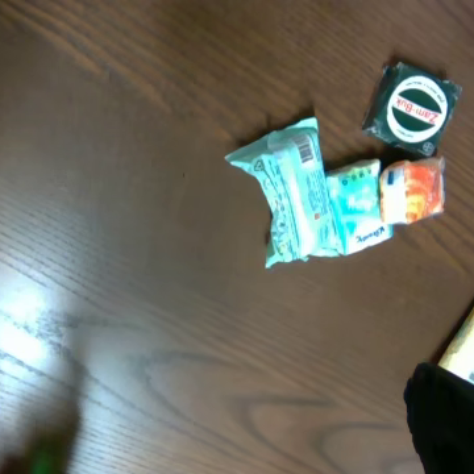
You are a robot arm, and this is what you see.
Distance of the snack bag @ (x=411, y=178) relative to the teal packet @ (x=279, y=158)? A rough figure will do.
114 mm
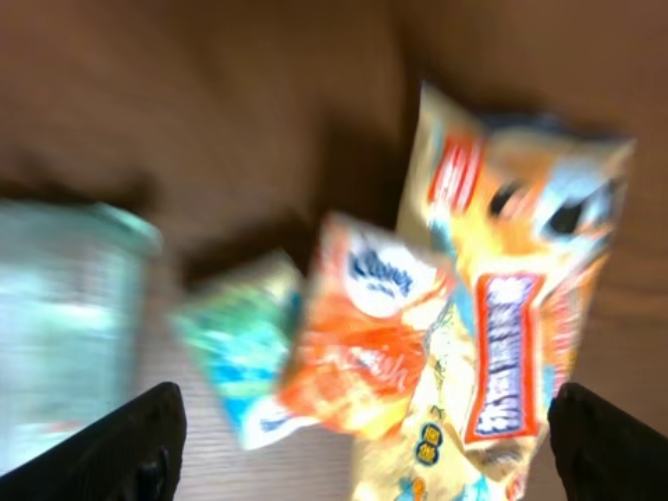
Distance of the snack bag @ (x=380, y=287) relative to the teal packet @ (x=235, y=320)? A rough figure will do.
60 mm
